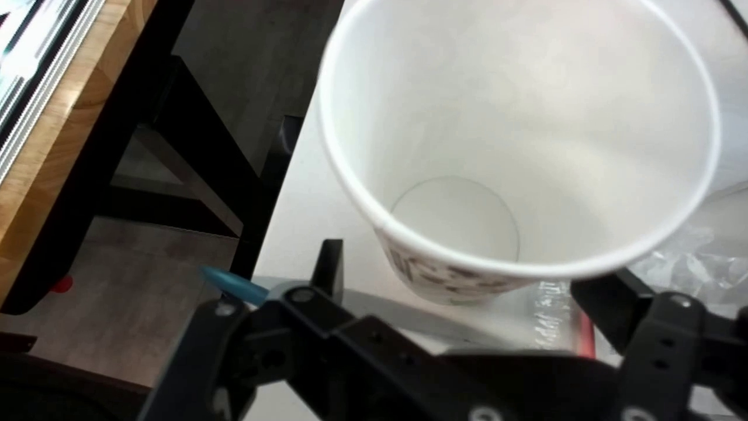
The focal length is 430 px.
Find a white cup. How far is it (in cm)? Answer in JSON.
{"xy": [520, 113], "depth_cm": 15.6}
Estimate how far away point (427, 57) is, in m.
0.136
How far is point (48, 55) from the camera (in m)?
0.369
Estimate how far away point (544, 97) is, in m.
0.145
